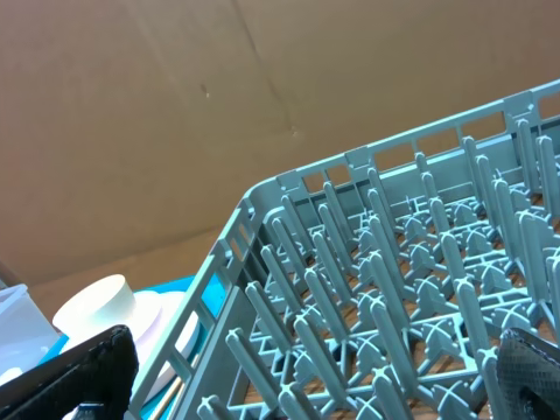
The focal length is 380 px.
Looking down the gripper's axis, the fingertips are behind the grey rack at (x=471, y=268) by 20.7 centimeters.
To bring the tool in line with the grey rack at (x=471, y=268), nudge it right.
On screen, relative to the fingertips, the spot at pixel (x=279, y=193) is higher.
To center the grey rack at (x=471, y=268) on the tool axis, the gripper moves 13.5 centimeters right and 11.4 centimeters down.
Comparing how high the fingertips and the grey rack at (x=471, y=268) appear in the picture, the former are lower.
